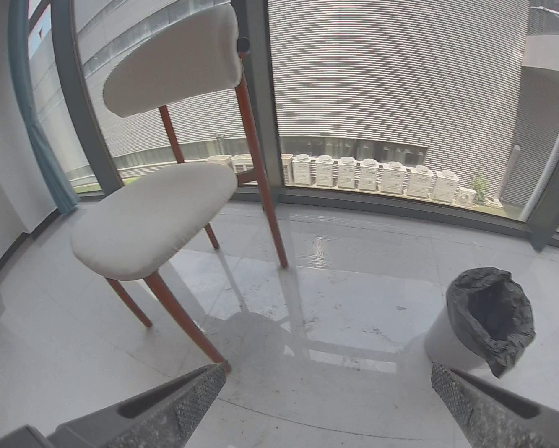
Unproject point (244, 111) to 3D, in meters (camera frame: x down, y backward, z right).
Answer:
(-0.264, -0.500, -0.087)

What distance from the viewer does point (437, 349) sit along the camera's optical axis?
0.407 meters

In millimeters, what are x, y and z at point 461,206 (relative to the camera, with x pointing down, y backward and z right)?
(-123, -878, 909)

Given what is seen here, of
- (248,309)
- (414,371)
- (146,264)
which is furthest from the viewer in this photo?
(248,309)

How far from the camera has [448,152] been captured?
79.0cm

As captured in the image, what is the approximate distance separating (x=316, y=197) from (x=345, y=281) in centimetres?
49.3

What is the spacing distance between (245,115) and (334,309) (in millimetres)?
599

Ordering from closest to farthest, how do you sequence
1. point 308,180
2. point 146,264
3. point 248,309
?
point 146,264, point 248,309, point 308,180

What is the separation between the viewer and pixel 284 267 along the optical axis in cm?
80.7

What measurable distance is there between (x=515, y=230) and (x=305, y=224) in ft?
3.634

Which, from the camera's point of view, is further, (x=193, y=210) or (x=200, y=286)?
(x=200, y=286)

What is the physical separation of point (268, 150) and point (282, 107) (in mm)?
217

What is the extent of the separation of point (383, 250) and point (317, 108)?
2.221ft

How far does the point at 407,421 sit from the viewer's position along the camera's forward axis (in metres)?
0.335

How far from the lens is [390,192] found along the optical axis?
1002mm

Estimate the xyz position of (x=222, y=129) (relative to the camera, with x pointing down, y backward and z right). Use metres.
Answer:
(-0.476, -1.082, -0.295)

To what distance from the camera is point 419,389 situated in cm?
38.9

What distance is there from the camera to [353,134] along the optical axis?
0.924 meters

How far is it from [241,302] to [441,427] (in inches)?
27.80

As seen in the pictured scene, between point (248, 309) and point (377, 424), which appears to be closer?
point (377, 424)

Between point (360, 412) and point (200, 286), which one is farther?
point (200, 286)

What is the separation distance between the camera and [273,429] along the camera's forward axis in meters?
0.391

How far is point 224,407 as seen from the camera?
1.474 feet
